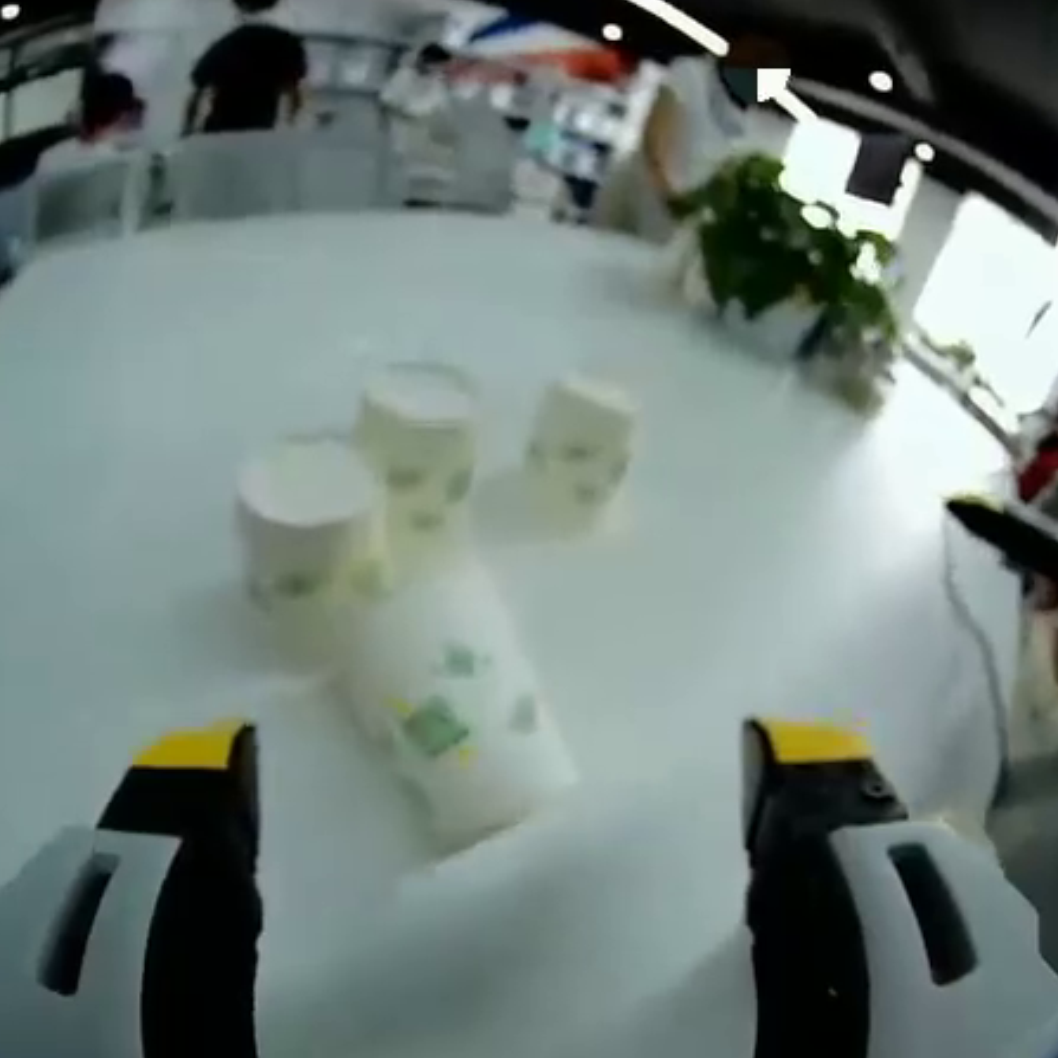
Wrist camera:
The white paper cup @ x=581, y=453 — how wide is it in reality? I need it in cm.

about 5.3 cm

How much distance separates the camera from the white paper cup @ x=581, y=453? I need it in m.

about 0.258 m

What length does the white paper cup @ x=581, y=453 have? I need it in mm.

about 80 mm

